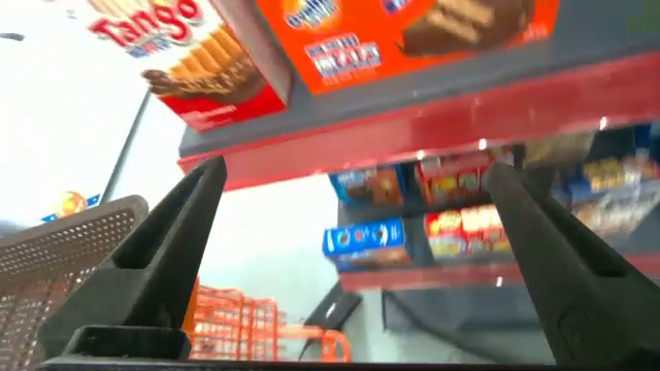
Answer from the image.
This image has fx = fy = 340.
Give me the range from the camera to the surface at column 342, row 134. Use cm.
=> I'd say 26.7cm.
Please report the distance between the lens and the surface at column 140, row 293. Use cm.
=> 7.4cm from the camera.
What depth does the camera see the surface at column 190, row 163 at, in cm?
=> Around 31.9cm.
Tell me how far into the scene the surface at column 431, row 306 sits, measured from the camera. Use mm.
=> It's roughly 938mm from the lens.
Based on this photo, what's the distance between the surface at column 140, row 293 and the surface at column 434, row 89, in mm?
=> I'd say 225mm.
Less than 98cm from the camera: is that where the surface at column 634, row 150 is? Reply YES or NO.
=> YES
